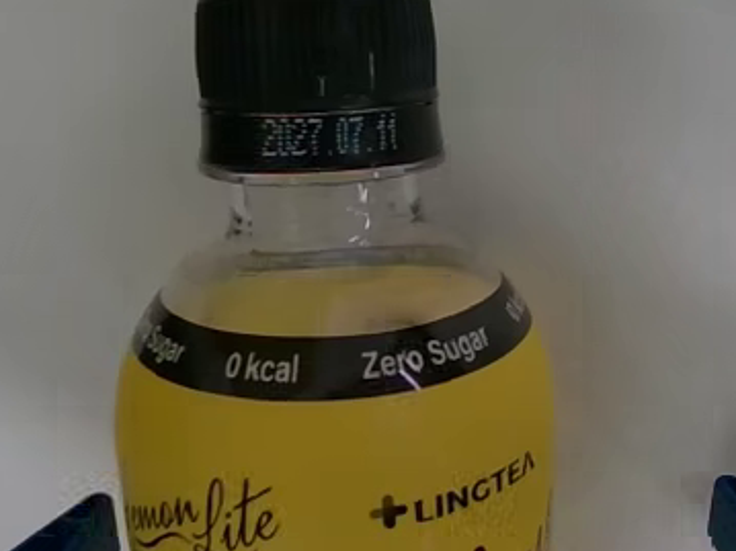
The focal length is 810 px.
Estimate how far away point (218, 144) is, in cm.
9.8
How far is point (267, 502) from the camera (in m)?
0.090
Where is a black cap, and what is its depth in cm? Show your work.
Position in the image: (269, 76)
Edge pixels: (199, 82), (435, 70)
Apparent size = √((435 - 199)² + (82 - 70)²) = 236 px
Actual size ≈ 2.9 cm
Depth = focal length · actual size / apparent size = 810 · 2.9 / 236 = 10.0 cm
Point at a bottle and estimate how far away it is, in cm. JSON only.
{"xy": [337, 468], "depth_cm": 8.9}
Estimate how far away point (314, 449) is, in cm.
8.9
